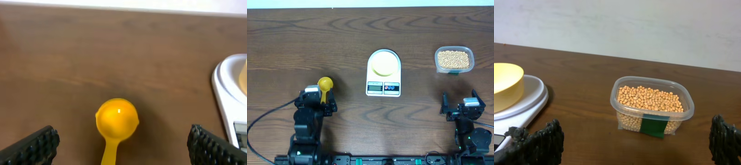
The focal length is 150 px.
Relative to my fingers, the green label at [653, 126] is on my right.
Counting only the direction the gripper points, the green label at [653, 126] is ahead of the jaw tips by 5.7 inches.
